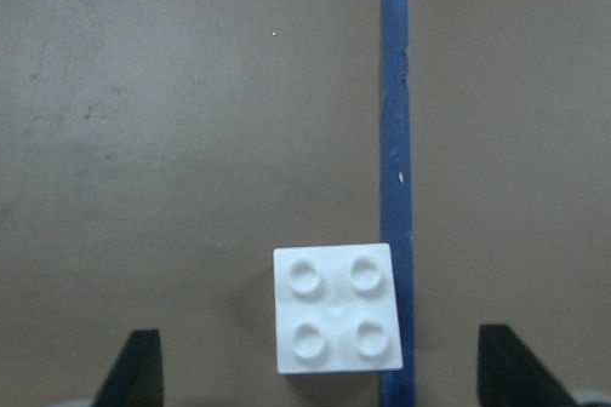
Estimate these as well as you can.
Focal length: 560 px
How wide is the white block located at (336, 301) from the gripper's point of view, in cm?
3.1 centimetres
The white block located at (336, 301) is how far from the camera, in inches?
5.8 inches
